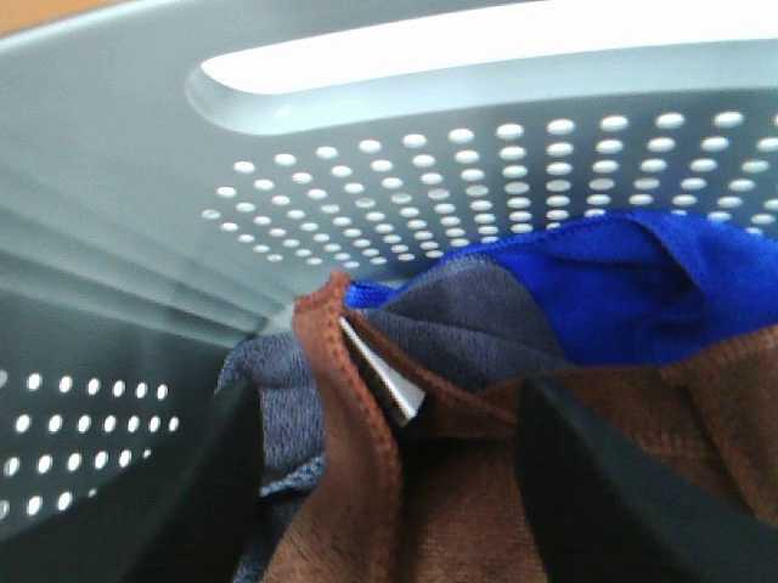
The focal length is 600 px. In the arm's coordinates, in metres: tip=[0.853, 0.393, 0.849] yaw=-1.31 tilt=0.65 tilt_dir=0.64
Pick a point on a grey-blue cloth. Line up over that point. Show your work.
Grey-blue cloth: at (468, 321)
Where the gripper would land: (396, 421)
Offset right in the picture ≈ 0.010 m
Offset up in the picture ≈ 0.029 m
Picture right, in the arm's axes = (cos(yaw), sin(yaw)) = (cos(-1.31), sin(-1.31)) = (0.258, -0.966)
Picture up, in the arm's axes = (-sin(yaw), cos(yaw)) = (0.966, 0.258)
Move = offset right × picture right + offset up × picture up = 0.010 × (0.258, -0.966) + 0.029 × (0.966, 0.258) = (0.031, -0.002) m
New position = tip + move = (0.853, 0.393) + (0.031, -0.002) = (0.884, 0.391) m
Length of the move = √(0.031² + (-0.002)²) = 0.031 m
Already lined up (within 0.02 m)? 0.031 ≥ 0.02, so no
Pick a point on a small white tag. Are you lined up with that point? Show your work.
Small white tag: at (387, 380)
Where the gripper would land: (396, 421)
Offset right in the picture ≈ -0.002 m
Offset up in the picture ≈ 0.009 m
Picture right, in the arm's axes = (cos(yaw), sin(yaw)) = (cos(-1.31), sin(-1.31)) = (0.258, -0.966)
Picture up, in the arm's axes = (-sin(yaw), cos(yaw)) = (0.966, 0.258)
Move = offset right × picture right + offset up × picture up = -0.002 × (0.258, -0.966) + 0.009 × (0.966, 0.258) = (0.008, 0.004) m
New position = tip + move = (0.853, 0.393) + (0.008, 0.004) = (0.861, 0.397) m
Length of the move = √(0.008² + 0.004²) = 0.009 m
Lined up (within 0.02 m)? 0.009 < 0.02, so yes
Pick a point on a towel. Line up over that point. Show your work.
Towel: at (354, 487)
Where the gripper would land: (396, 421)
Offset right in the picture ≈ -0.010 m
Offset up in the picture ≈ -0.014 m
Picture right, in the arm's axes = (cos(yaw), sin(yaw)) = (cos(-1.31), sin(-1.31)) = (0.258, -0.966)
Picture up, in the arm's axes = (-sin(yaw), cos(yaw)) = (0.966, 0.258)
Move = offset right × picture right + offset up × picture up = -0.010 × (0.258, -0.966) + (-0.014) × (0.966, 0.258) = (-0.016, 0.006) m
New position = tip + move = (0.853, 0.393) + (-0.016, 0.006) = (0.837, 0.399) m
Length of the move = √((-0.016)² + 0.006²) = 0.017 m
Already lined up (within 0.02 m)? 0.017 < 0.02, so yes
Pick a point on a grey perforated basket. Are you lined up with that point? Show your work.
Grey perforated basket: at (123, 182)
Where the gripper would land: (396, 421)
Offset right in the picture ≈ -0.063 m
Offset up in the picture ≈ 0.054 m
Picture right, in the arm's axes = (cos(yaw), sin(yaw)) = (cos(-1.31), sin(-1.31)) = (0.258, -0.966)
Picture up, in the arm's axes = (-sin(yaw), cos(yaw)) = (0.966, 0.258)
Move = offset right × picture right + offset up × picture up = -0.063 × (0.258, -0.966) + 0.054 × (0.966, 0.258) = (0.036, 0.075) m
New position = tip + move = (0.853, 0.393) + (0.036, 0.075) = (0.889, 0.468) m
Length of the move = √(0.036² + 0.075²) = 0.083 m
Lined up (within 0.02 m)? 0.083 ≥ 0.02, so no
